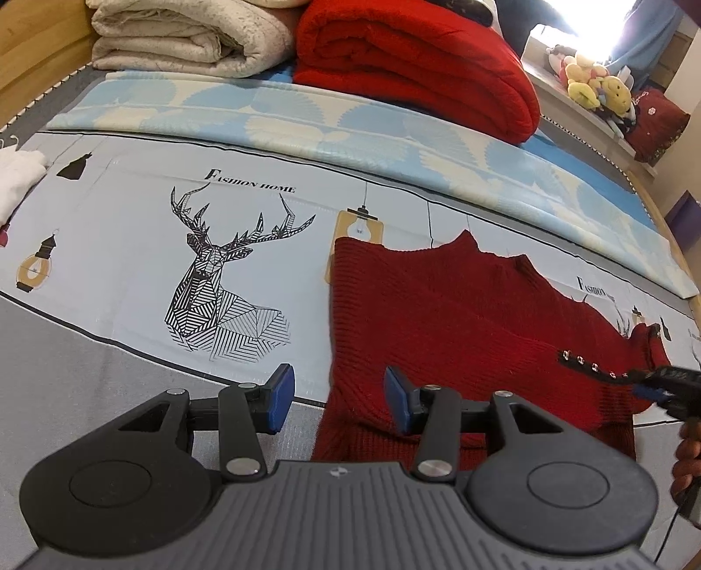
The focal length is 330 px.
**Determine whether the deer-print sheet located at (131, 245) is positioned at a distance of less than 41 cm from the camera. Write 1 for yes and 0 for no.**
1

**Checking: how far is the cream quilt located at (189, 39) from my camera right now? Report lengths in centimeters. A rough figure will do.**
~48 cm

**At what distance from the camera does the red sweater located at (460, 324) appear? Report lengths in centimeters. A rough figure will do.**
~33 cm

**The folded red blanket located at (420, 61) is how far from the camera? Report lengths in centimeters. A rough figure will do.**
~50 cm

**What's the z-distance of the printed deer located at (218, 285) from the camera? Report lengths in centimeters. A rough figure will do.**
~31 cm

